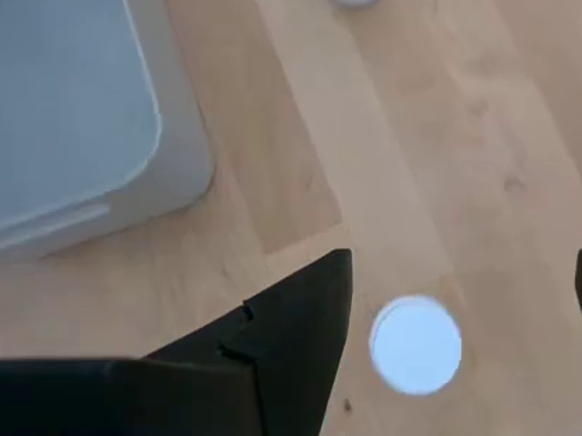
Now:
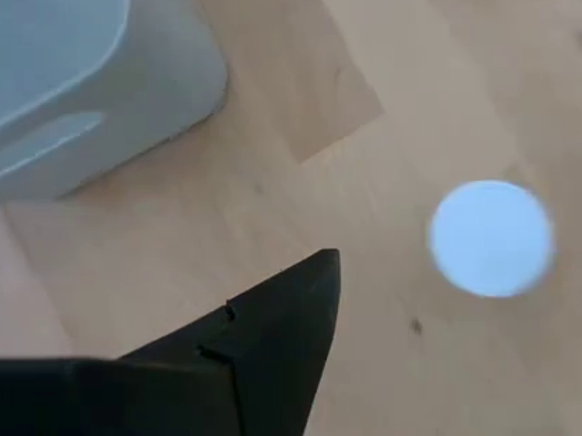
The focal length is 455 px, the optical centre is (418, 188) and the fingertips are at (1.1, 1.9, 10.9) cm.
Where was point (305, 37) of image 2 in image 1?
[285, 150]
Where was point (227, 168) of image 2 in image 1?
[200, 252]
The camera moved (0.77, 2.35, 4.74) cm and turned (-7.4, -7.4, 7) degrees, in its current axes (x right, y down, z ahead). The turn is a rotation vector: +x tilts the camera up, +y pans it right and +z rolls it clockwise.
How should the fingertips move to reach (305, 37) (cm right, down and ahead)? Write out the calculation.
Match in image 1: (285, 150)
Lens distortion: small
With the camera's turn undone = (285, 150) rotated by (7.4, 7.4, -7) degrees = (338, 105)
Shift in y = 105 - 37 = 68 px
Pixels from centre = 105 - 188 = -83 px
Depth = (focal length * move down - pixels from centre * move ahead) / shift = (455 * 2.35 - (-83) * 4.74) / 68 = (1069.25 - (-393.42)) / 68 = 1462.67 / 68 = 21.5 cm
Right of the camera = (x - centre x) * depth / focal length = (305 - 418) * 21.5 / 455 = -5.3 cm
Down from the camera = (y - centre y) * depth / focal length = (37 - 188) * 21.5 / 455 = -7.1 cm
From the fingertips = (right, down, depth) - fingertips = (-5.3, -7.1, 21.5) - (1.1, 1.9, 10.9) = (-6.4, -9.0, 10.6) cm
Would closing now pinch that exact spot? no
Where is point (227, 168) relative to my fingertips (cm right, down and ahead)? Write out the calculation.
Match in image 1: (200, 252)
Lens distortion: small
With the camera's turn undone = (200, 252) rotated by (7.4, 7.4, -7) degrees = (276, 212)
Shift in x = 276 - 227 = 49 px
Pixels from centre = 276 - 418 = -142 px
Depth = (focal length * move right - pixels from centre * move ahead) / shift = (455 * 0.77 - (-142) * 4.74) / 49 = (350.35 - (-673.08)) / 49 = 1023.43 / 49 = 20.9 cm
Right of the camera = (x - centre x) * depth / focal length = (227 - 418) * 20.9 / 455 = -8.8 cm
Down from the camera = (y - centre y) * depth / focal length = (168 - 188) * 20.9 / 455 = -0.9 cm
From the fingertips = (right, down, depth) - fingertips = (-8.8, -0.9, 20.9) - (1.1, 1.9, 10.9) = (-9.9, -2.8, 10.0) cm
Would closing now pinch that exact spot? no
